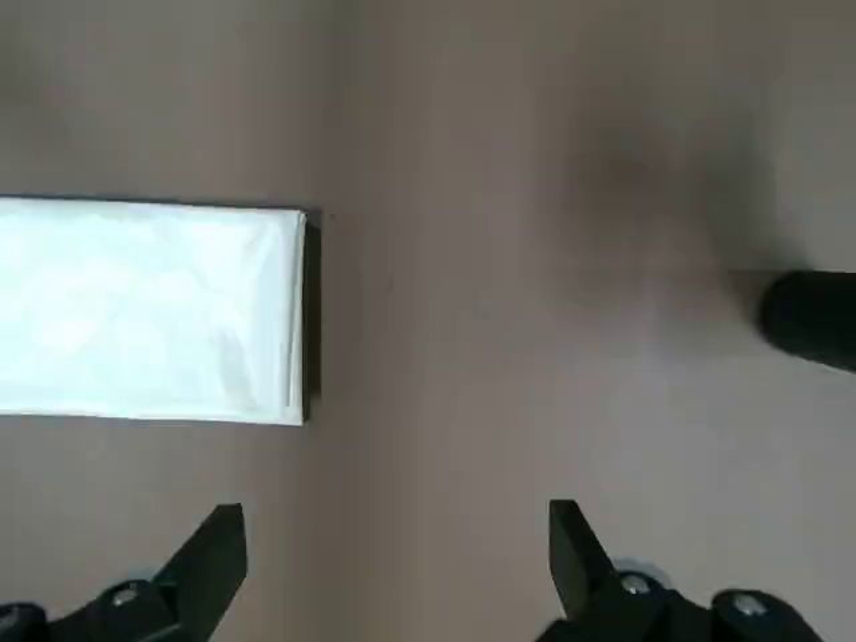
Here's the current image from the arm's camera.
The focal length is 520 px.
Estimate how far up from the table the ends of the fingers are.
423 mm
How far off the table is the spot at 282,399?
16 mm
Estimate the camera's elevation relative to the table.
569 mm
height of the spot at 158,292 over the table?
0 mm
